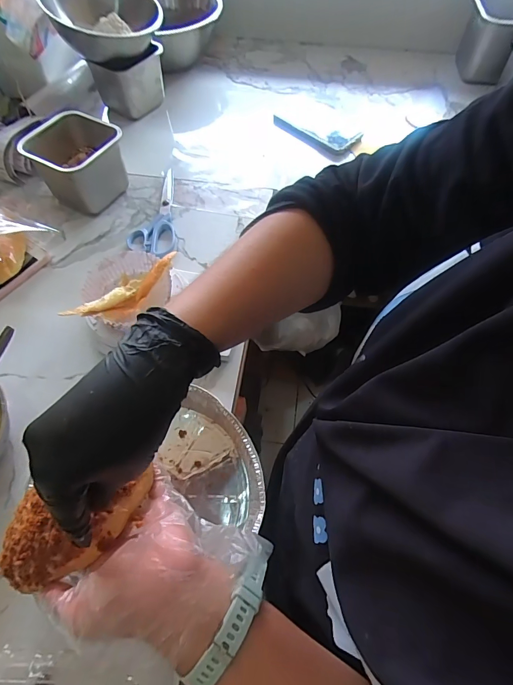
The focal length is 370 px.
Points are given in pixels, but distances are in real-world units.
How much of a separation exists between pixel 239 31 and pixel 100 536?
1.025m

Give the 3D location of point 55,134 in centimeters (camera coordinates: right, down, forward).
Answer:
(-30.6, -31.5, 55.3)

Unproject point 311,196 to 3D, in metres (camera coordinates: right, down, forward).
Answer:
(0.039, -0.103, 0.260)

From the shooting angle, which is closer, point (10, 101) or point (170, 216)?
point (170, 216)

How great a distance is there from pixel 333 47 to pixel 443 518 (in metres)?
1.043

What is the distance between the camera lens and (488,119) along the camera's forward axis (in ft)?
0.629

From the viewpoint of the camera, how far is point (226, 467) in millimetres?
391

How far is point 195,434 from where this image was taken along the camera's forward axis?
1.344ft

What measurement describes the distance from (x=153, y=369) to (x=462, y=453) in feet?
0.488

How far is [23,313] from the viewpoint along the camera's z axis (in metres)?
0.489

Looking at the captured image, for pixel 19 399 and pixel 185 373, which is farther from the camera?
pixel 19 399

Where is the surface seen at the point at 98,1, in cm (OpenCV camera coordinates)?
(-26.8, -57.5, 61.7)

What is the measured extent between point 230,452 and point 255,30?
93.4 cm

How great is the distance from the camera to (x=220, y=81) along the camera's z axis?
77.3 centimetres

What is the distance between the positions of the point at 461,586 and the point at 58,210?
665 mm

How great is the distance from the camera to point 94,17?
25.01 inches

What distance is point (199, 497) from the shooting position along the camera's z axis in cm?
37.7

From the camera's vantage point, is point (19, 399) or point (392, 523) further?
point (19, 399)

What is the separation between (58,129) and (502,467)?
2.235ft

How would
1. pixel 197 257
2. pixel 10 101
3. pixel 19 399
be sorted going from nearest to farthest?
pixel 19 399, pixel 197 257, pixel 10 101

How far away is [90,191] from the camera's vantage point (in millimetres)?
537

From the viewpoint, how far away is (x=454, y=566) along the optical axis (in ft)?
0.419

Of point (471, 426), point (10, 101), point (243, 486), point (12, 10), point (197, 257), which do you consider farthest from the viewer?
point (10, 101)
